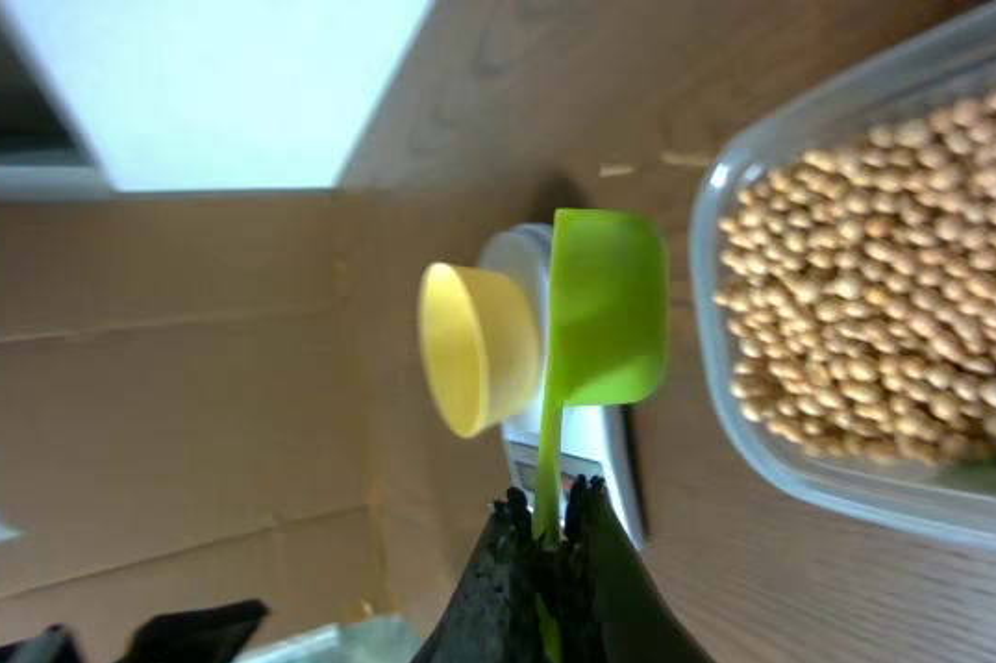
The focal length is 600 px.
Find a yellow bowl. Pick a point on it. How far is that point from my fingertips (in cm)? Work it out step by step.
Where the fingertips would meet: pixel (531, 550), depth ≈ 9.5 cm
Yellow bowl: pixel (474, 312), depth ≈ 36.0 cm
Forward = object depth - fingertip depth = 36.0 - 9.5 = 26.5 cm
Right of the fingertips ≈ -3.4 cm
Down from the fingertips ≈ -4.6 cm
Distance = sqrt(forward^2 + right^2 + down^2) = sqrt(26.5^2 + (-3.4)^2 + (-4.6)^2) = 27.1 cm
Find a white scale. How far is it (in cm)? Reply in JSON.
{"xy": [515, 256], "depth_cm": 40.5}
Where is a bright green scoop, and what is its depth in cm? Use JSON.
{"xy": [610, 276], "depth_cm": 11.2}
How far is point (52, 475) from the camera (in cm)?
93.7
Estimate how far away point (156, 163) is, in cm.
92.2
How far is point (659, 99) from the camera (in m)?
0.318
